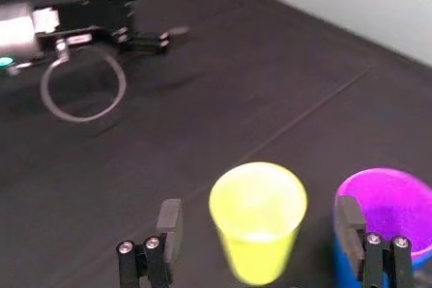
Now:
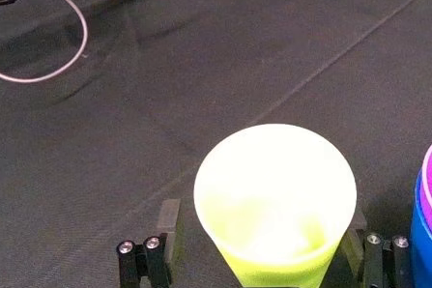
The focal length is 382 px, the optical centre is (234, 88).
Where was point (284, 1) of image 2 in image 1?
[270, 65]
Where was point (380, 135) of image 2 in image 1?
[331, 172]
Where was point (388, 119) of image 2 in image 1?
[338, 161]
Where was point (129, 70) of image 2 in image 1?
[150, 113]
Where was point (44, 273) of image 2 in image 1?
[96, 257]
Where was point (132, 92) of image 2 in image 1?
[153, 130]
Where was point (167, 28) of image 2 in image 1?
[178, 81]
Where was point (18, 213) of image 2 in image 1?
[73, 215]
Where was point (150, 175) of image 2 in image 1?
[168, 193]
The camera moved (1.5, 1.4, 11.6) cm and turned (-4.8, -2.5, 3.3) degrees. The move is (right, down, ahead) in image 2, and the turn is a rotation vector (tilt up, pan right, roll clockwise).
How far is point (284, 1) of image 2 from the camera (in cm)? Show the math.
In image 1: (270, 65)
Lens distortion: small
With the camera's turn undone = (270, 65) rotated by (4.8, 2.5, -3.3) degrees = (285, 30)
Disparity in y = 30 - 1 = 29 px
Pixels from centre = 30 - 88 = -58 px
Depth = (focal length * move down - pixels from centre * move ahead) / disparity = (382 * 1.4 - (-58) * 11.6) / 29 = (534.8 - (-672.8)) / 29 = 1207.6 / 29 = 41.6 cm
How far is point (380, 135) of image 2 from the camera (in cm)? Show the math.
In image 1: (331, 172)
Lens distortion: small
With the camera's turn undone = (331, 172) rotated by (4.8, 2.5, -3.3) degrees = (351, 134)
Disparity in x = 351 - 380 = -29 px
Pixels from centre = 351 - 234 = 117 px
Depth = (focal length * move right - pixels from centre * move ahead) / disparity = (382 * 1.5 - 117 * 11.6) / (-29) = (573 - 1357.2) / (-29) = -784.2 / (-29) = 27.0 cm
